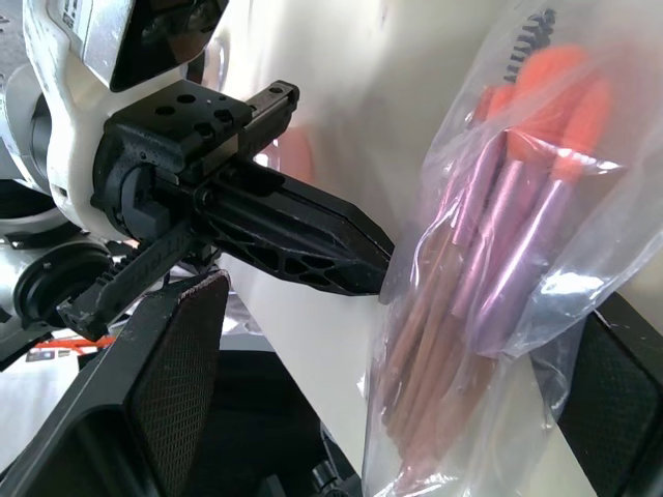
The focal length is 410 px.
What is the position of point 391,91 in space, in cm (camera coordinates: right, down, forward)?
(2.0, -5.3, 14.1)

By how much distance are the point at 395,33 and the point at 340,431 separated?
15.2 cm

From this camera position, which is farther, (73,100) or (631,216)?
(73,100)

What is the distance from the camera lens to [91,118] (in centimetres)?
12.0

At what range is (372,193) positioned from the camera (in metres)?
0.15

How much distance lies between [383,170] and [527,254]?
7.3cm

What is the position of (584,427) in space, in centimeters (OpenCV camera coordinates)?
(4.4, 3.2, 7.0)

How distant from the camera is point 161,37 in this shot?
104 millimetres

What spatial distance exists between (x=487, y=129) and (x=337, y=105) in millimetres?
93

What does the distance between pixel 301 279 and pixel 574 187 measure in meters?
0.08

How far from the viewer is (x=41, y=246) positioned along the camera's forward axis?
22.2 centimetres

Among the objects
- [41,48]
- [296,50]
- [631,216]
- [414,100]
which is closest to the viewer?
[631,216]

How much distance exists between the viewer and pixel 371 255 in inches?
4.66

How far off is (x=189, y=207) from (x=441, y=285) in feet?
0.26

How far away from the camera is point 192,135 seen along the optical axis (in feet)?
0.39

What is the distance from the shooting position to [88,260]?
230mm

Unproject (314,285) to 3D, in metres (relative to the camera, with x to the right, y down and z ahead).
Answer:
(-0.006, 0.013, 0.127)

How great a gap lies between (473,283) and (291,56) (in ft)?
0.55

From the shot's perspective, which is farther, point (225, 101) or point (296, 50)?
point (296, 50)

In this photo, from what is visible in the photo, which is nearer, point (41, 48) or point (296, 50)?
point (41, 48)

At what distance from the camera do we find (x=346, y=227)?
0.400ft

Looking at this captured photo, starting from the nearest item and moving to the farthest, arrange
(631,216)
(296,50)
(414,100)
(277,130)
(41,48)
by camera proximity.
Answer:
1. (631,216)
2. (41,48)
3. (414,100)
4. (277,130)
5. (296,50)

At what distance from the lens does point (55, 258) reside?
22.0 centimetres
